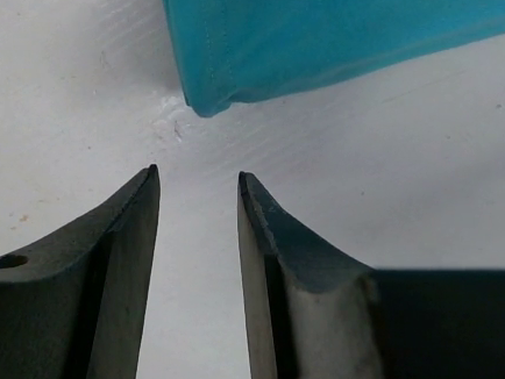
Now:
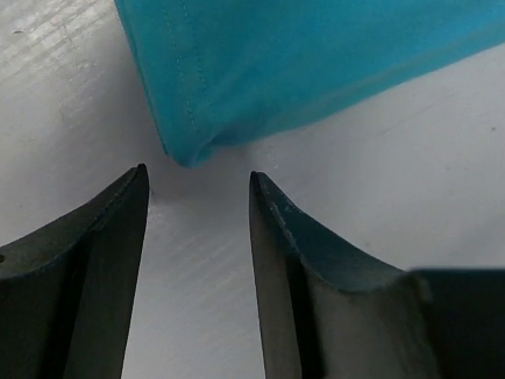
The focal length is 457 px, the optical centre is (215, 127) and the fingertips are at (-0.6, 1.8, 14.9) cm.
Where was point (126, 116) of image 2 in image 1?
[157, 64]
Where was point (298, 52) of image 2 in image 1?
[317, 25]
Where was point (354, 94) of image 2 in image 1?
[365, 66]
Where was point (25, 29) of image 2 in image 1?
out of view
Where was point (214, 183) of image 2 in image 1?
[232, 128]
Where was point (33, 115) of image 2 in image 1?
[76, 57]
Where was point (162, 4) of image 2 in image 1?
out of view
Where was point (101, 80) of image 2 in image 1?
[137, 31]
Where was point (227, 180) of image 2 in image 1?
[244, 125]
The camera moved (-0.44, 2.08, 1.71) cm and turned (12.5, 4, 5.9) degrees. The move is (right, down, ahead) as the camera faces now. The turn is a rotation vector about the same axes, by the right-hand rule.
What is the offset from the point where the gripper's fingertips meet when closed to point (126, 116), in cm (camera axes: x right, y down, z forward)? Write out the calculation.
In image 1: (157, 64)
Lens distortion: small
With the camera's turn undone = (157, 64) rotated by (-12.5, -4, -5.9) degrees = (123, 172)
Disparity in y = 172 - 116 = 56 px
Pixels from centre = 172 - 127 = 45 px
Depth = (focal length * move down - pixels from centre * move ahead) / disparity = (457 * 2.08 - 45 * 1.71) / 56 = (950.56 - 76.95) / 56 = 873.61 / 56 = 15.6 cm
Right of the camera = (x - centre x) * depth / focal length = (126 - 215) * 15.6 / 457 = -3.0 cm
Down from the camera = (y - centre y) * depth / focal length = (116 - 127) * 15.6 / 457 = -0.4 cm
From the fingertips = (right, down, depth) - fingertips = (-3.0, -0.4, 15.6) - (-0.6, 1.8, 14.9) = (-2.4, -2.2, 0.7) cm
Between the fingers? no
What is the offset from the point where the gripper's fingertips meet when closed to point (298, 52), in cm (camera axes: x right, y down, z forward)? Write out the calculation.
In image 1: (317, 25)
Lens distortion: small
With the camera's turn undone = (317, 25) rotated by (-12.5, -4, -5.9) degrees = (276, 119)
Disparity in y = 119 - 52 = 67 px
Pixels from centre = 119 - 127 = -8 px
Depth = (focal length * move down - pixels from centre * move ahead) / disparity = (457 * 2.08 - (-8) * 1.71) / 67 = (950.56 - (-13.68)) / 67 = 964.24 / 67 = 14.4 cm
Right of the camera = (x - centre x) * depth / focal length = (298 - 215) * 14.4 / 457 = 2.6 cm
Down from the camera = (y - centre y) * depth / focal length = (52 - 127) * 14.4 / 457 = -2.4 cm
From the fingertips = (right, down, depth) - fingertips = (2.6, -2.4, 14.4) - (-0.6, 1.8, 14.9) = (3.2, -4.2, -0.5) cm
Between the fingers? no
